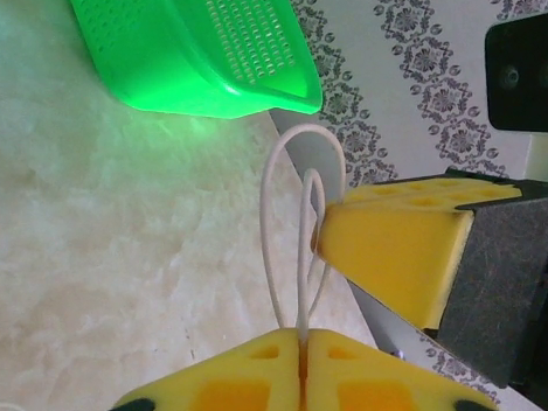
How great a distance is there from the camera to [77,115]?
0.312m

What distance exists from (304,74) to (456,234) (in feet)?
1.314

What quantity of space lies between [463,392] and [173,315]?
0.899ft

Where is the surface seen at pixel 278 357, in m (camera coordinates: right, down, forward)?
(0.001, 0.026, 0.080)

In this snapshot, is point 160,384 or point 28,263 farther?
point 28,263

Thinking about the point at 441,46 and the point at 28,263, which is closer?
the point at 28,263

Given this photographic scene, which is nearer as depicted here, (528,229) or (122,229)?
(528,229)

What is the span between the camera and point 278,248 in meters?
0.484

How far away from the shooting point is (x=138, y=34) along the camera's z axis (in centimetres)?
29.8

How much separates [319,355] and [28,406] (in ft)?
0.640

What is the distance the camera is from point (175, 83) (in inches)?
12.25

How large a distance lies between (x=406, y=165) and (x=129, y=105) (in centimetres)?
40.3

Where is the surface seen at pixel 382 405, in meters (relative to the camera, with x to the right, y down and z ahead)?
(0.017, 0.032, 0.074)

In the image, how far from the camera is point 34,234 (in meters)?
0.252

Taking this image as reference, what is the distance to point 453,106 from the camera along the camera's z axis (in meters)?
0.592

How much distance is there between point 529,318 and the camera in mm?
135

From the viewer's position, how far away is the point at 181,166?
392 millimetres
